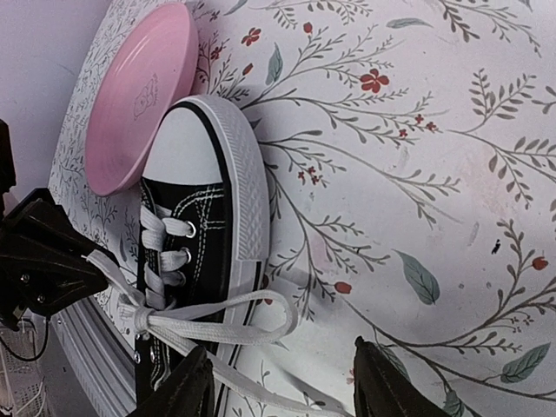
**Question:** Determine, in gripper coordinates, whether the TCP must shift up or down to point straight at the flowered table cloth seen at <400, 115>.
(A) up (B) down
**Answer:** (A)

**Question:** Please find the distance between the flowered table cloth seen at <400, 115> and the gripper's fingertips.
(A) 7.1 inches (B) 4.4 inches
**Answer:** (B)

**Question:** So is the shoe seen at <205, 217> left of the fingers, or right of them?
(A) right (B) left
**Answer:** (B)

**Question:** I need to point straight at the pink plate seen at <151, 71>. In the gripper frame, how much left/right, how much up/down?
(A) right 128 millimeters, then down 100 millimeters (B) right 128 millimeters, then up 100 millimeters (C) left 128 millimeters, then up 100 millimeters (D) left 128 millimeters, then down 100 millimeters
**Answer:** (C)

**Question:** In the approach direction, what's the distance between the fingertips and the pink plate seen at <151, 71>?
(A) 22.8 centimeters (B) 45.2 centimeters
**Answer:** (A)

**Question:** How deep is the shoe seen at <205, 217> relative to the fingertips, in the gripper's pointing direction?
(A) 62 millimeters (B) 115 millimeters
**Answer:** (A)

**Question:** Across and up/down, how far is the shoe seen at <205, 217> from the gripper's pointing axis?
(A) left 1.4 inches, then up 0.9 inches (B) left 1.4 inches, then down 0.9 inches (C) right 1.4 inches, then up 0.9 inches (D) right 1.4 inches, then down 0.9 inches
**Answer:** (A)

